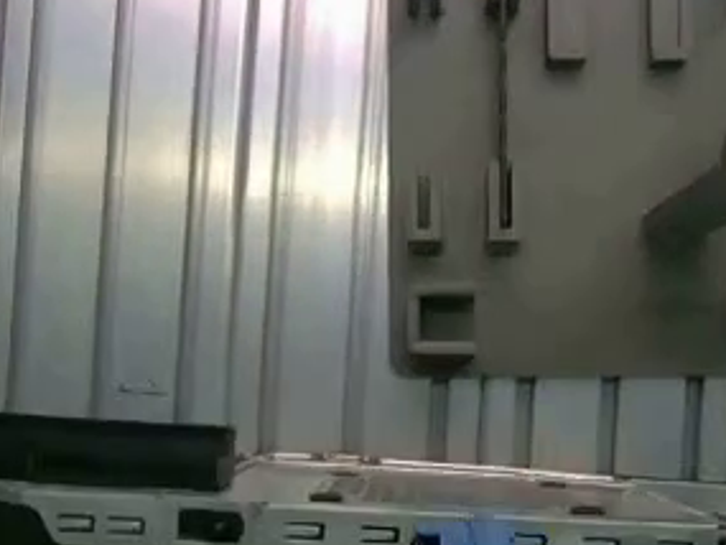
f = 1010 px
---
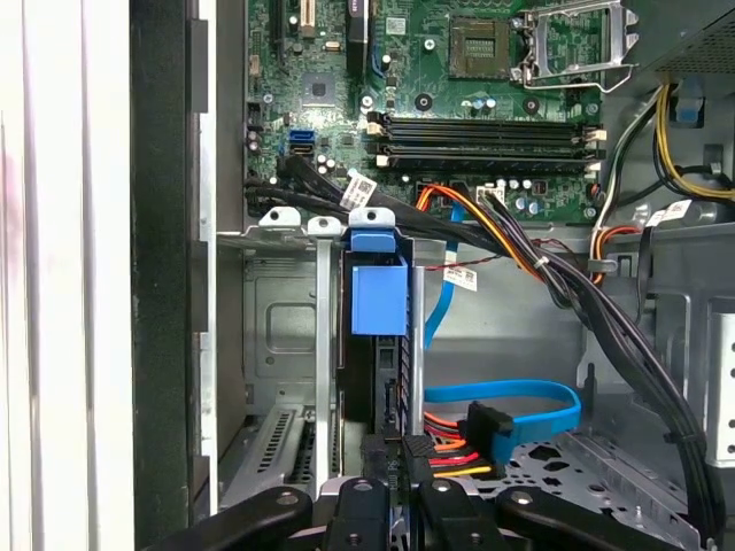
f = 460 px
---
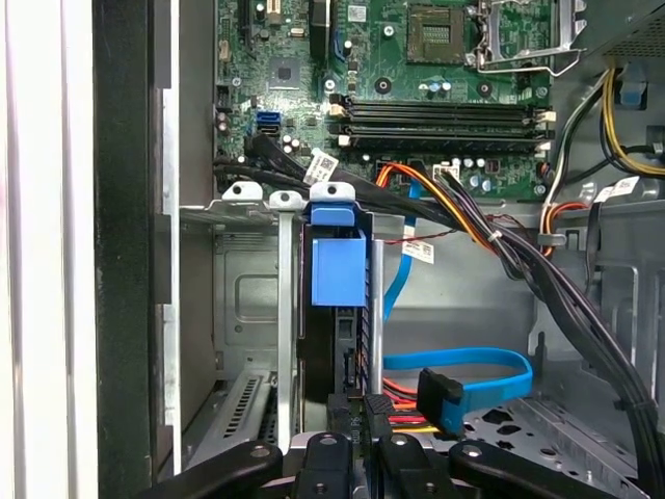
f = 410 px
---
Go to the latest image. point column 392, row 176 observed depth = 11.0 inches.
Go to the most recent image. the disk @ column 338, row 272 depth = 6.3 inches.
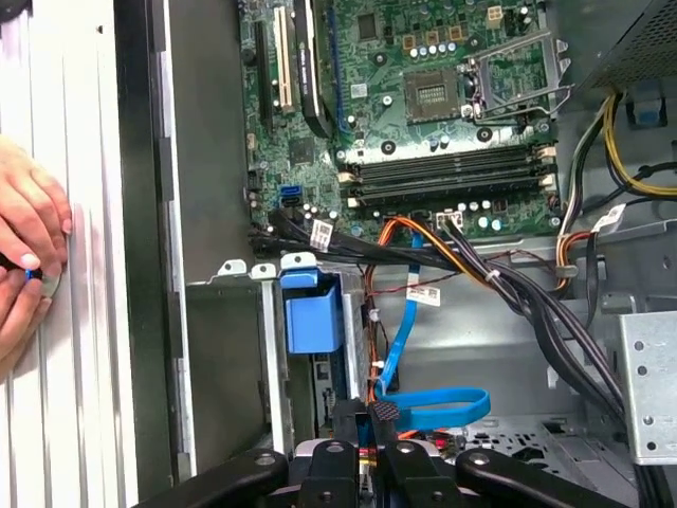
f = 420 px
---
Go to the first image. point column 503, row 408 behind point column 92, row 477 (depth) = 5.8 inches.
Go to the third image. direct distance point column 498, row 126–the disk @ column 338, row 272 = 8.2 inches.
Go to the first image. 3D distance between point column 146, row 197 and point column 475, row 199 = 6.1 inches.
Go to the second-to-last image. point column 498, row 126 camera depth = 11.7 inches.
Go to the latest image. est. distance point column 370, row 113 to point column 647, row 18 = 7.4 inches.
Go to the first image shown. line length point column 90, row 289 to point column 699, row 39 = 12.1 inches.
